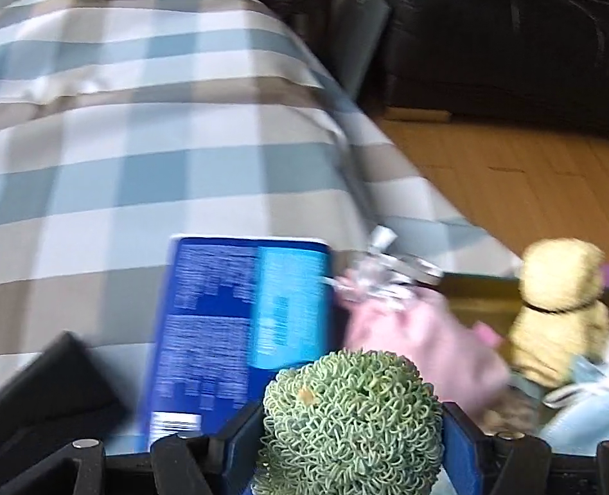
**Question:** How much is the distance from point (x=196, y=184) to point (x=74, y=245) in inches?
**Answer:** Around 4.3 inches.

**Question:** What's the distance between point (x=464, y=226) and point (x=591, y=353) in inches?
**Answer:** Around 9.2 inches.

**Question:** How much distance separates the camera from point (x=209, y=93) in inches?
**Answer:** Around 17.7 inches.

